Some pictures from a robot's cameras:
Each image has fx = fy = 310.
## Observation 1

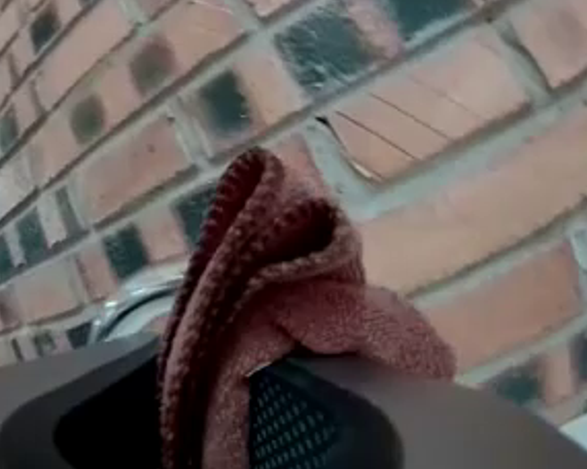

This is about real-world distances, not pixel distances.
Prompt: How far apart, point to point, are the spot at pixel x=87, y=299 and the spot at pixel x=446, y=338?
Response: 28.1 cm.

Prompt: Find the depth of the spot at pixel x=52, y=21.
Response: 19.2 cm.

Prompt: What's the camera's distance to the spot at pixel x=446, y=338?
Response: 19.2 cm.

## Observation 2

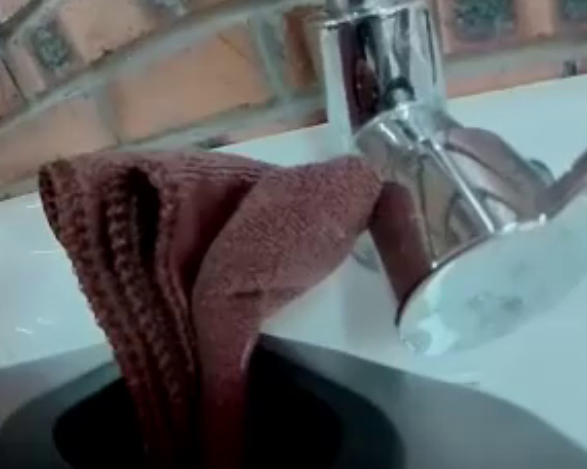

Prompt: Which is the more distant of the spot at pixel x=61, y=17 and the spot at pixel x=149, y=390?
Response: The spot at pixel x=61, y=17.

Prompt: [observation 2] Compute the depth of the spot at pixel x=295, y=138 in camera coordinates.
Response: 18.6 cm.

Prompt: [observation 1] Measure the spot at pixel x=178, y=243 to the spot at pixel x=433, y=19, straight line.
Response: 21.9 cm.

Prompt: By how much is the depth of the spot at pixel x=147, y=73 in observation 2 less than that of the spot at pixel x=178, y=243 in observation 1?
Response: 4.8 cm.

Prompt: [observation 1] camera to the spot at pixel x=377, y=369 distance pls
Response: 8.6 cm.

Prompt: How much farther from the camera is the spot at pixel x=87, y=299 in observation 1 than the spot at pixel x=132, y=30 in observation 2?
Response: 9.8 cm.

